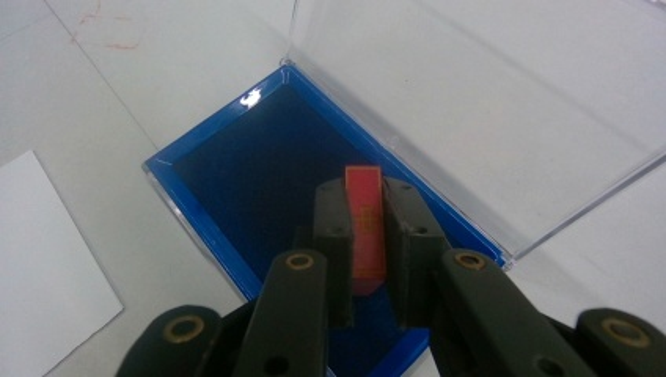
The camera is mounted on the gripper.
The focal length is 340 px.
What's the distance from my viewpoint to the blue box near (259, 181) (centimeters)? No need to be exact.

about 14 cm

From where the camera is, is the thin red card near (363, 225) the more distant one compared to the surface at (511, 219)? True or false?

false

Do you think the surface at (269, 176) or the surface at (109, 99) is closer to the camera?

the surface at (269, 176)

